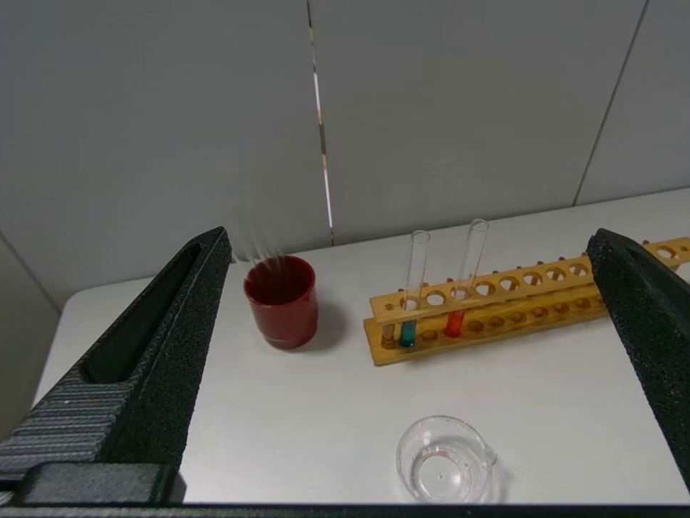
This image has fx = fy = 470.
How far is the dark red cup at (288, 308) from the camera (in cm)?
55.1
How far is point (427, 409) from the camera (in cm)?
50.2
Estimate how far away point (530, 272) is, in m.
0.521
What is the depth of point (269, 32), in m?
0.486
